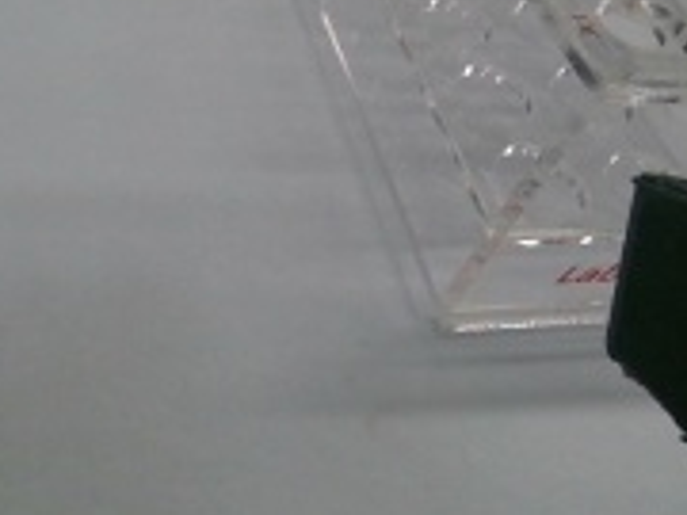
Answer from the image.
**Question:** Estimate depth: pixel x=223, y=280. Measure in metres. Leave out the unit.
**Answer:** 0.179

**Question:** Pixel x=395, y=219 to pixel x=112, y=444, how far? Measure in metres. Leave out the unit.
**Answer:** 0.088

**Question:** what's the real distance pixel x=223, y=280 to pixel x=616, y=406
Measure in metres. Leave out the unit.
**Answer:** 0.086

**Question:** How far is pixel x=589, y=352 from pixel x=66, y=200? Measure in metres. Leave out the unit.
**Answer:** 0.120

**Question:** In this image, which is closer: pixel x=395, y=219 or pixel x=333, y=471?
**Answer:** pixel x=333, y=471

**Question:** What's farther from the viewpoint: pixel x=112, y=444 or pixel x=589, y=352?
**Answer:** pixel x=589, y=352

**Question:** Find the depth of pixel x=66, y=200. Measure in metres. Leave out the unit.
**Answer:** 0.179

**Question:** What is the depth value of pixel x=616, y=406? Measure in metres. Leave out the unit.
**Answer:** 0.190

